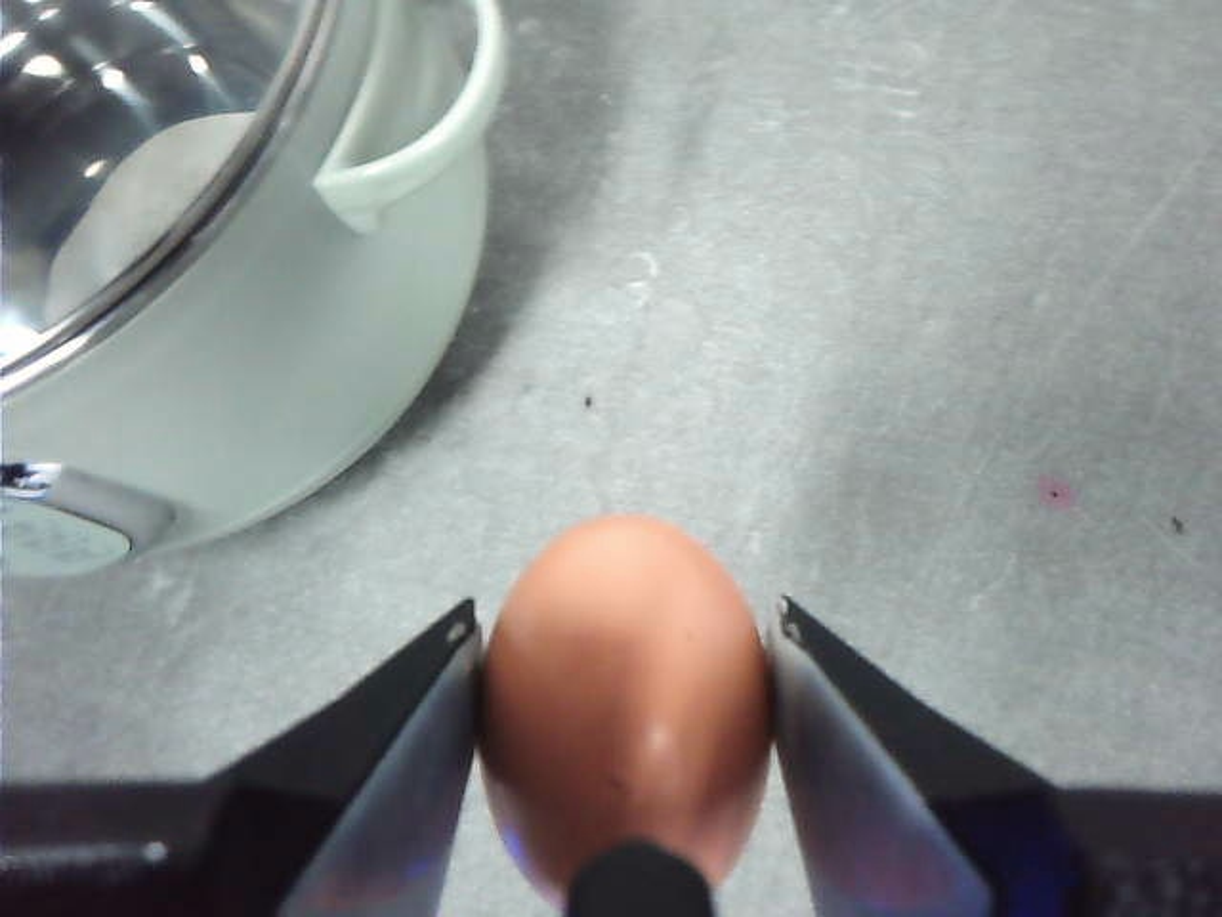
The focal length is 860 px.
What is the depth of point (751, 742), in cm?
11.1
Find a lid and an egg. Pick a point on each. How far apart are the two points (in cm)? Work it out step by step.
Lid: pixel (138, 104), depth ≈ 34.3 cm
Egg: pixel (625, 717), depth ≈ 10.2 cm
Difference across the image ≈ 25.8 cm
Depth difference = 34.3 - 10.2 = 24.1 cm
Distance = √(difference across the image² + depth difference²) = √(25.8² + 24.1²) = 35.3 cm
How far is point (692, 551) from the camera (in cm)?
12.4
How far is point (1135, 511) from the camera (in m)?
0.275
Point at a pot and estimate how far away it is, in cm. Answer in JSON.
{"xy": [249, 180], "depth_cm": 19.3}
